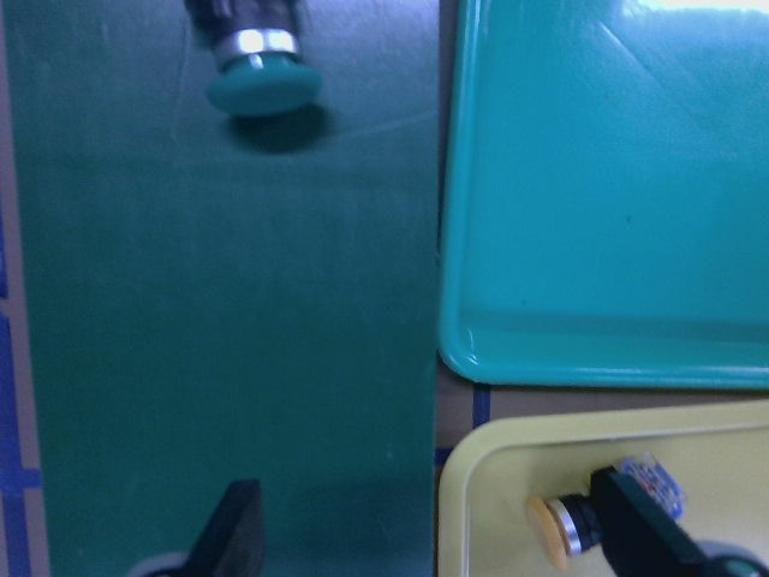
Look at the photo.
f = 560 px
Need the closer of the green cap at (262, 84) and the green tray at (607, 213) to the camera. green cap
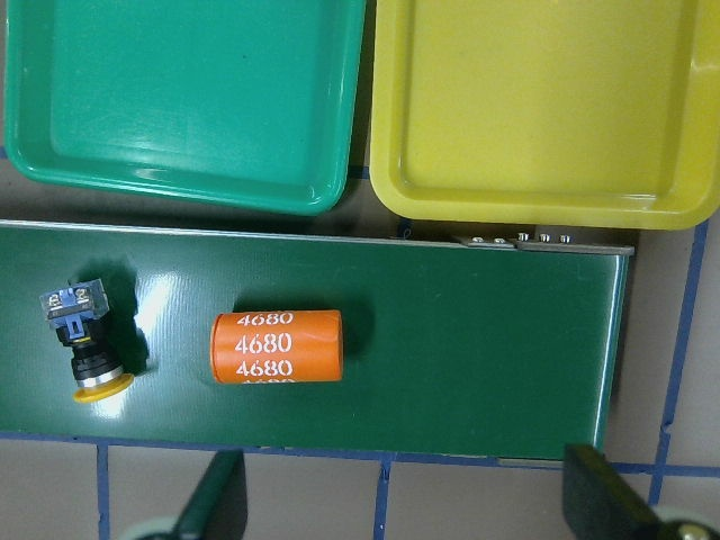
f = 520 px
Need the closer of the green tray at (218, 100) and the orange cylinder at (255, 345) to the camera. orange cylinder
